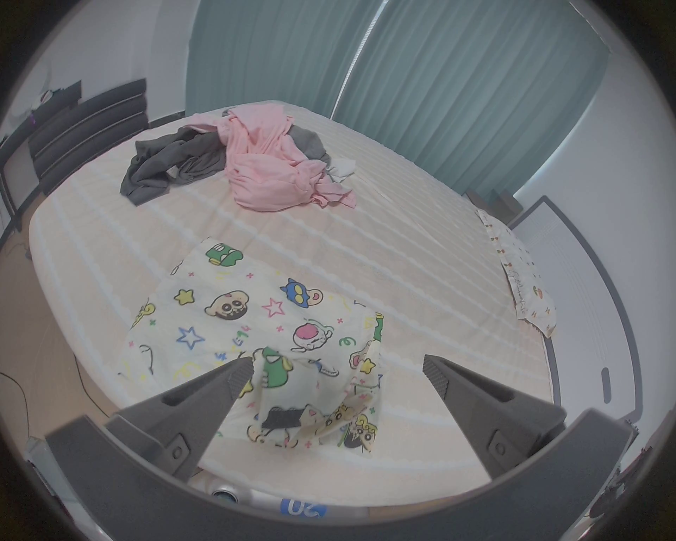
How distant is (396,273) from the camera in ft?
1.221

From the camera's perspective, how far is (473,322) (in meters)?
0.386

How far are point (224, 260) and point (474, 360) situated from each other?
517 mm

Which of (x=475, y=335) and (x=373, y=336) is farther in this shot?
(x=475, y=335)

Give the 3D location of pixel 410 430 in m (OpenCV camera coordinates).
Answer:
(0.109, 0.239, 0.206)

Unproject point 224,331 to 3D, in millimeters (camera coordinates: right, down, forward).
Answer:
(-117, 63, 167)

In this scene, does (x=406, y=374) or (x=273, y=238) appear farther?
(x=273, y=238)

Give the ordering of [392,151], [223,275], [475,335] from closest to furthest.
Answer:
[223,275] → [475,335] → [392,151]

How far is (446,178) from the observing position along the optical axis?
4.248 ft

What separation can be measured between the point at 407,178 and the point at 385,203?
0.391 m

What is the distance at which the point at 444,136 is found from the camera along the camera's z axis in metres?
1.052

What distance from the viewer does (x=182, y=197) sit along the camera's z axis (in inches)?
11.08

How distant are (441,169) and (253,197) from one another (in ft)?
5.080

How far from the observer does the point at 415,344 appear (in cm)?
29.5

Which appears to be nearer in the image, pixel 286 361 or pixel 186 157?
pixel 286 361

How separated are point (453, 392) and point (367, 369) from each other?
0.166 metres

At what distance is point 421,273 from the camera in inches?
15.83

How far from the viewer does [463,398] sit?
0.177 ft

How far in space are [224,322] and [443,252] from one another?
561 mm

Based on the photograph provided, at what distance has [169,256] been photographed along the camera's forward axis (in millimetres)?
217

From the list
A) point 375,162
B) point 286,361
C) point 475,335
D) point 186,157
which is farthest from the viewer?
point 375,162

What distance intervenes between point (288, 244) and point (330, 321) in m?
0.156

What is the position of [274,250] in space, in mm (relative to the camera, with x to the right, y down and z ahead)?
(-105, -34, 298)
